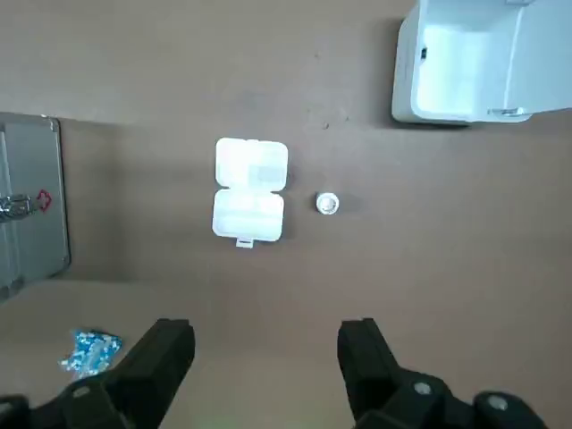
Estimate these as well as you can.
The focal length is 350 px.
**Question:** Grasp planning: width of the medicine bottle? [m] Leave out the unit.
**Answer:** 0.035

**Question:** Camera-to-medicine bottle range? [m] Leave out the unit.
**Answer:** 0.521

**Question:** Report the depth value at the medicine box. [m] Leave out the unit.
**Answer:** 0.543

